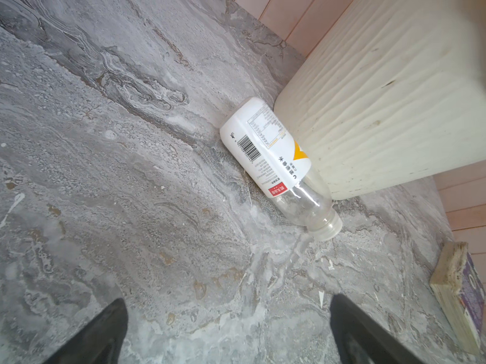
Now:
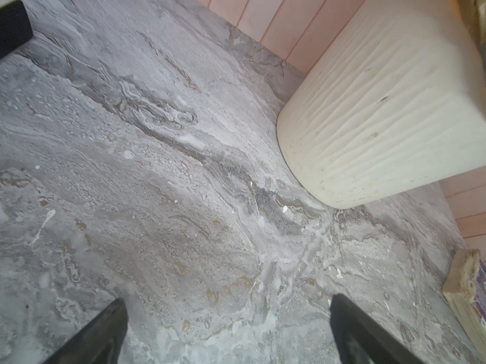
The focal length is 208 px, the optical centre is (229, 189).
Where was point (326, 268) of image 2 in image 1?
[318, 259]
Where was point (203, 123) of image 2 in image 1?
[194, 103]
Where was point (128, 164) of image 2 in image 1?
[110, 145]
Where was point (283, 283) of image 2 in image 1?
[274, 275]
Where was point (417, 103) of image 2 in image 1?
[426, 88]
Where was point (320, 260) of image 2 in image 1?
[313, 251]
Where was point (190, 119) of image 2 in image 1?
[181, 99]
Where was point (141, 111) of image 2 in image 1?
[125, 87]
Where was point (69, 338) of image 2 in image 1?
[41, 333]
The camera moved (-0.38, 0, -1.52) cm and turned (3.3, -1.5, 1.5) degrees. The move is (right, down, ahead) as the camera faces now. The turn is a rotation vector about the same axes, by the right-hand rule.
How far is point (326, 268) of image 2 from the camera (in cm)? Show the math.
Same point in image 1: (318, 259)
Lens distortion: small, but non-square pixels can throw off triangulation
Depth by eye ≈ 29.5 cm
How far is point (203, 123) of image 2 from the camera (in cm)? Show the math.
Same point in image 1: (194, 103)
Lens distortion: small, but non-square pixels can throw off triangulation
Depth by eye ≈ 29.6 cm
